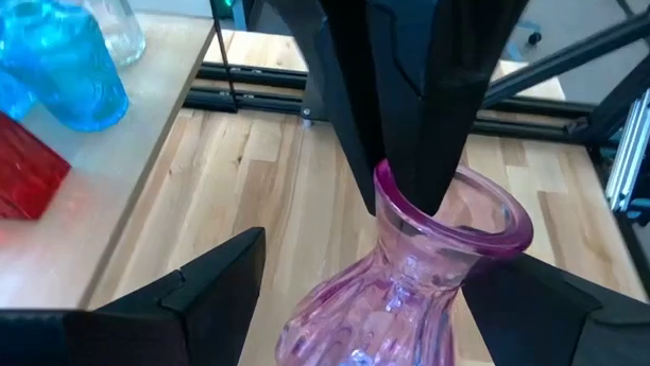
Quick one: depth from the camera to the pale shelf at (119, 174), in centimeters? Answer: 27.1 cm
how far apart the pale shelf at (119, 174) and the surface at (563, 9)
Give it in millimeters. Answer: 2970 mm
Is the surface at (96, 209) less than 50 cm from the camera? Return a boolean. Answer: true
